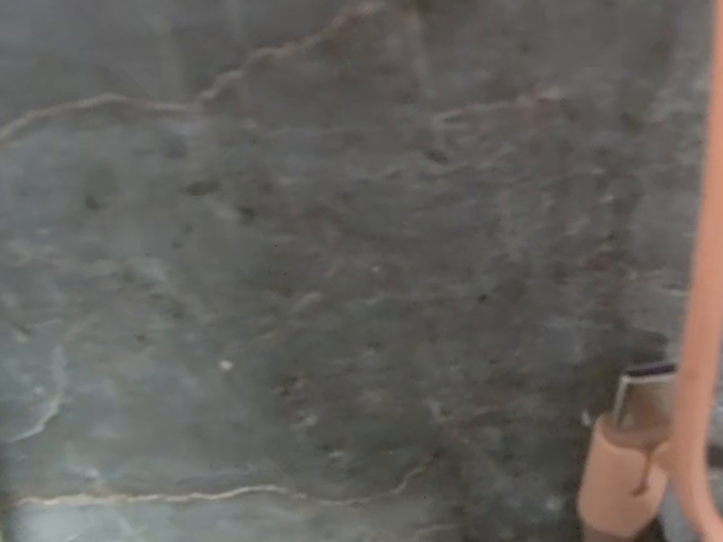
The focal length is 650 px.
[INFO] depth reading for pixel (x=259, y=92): 7 centimeters
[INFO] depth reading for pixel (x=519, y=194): 7 centimeters
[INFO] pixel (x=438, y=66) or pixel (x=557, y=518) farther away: Pixel (x=557, y=518)
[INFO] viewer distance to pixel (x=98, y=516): 11 centimeters
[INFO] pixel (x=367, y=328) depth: 8 centimeters
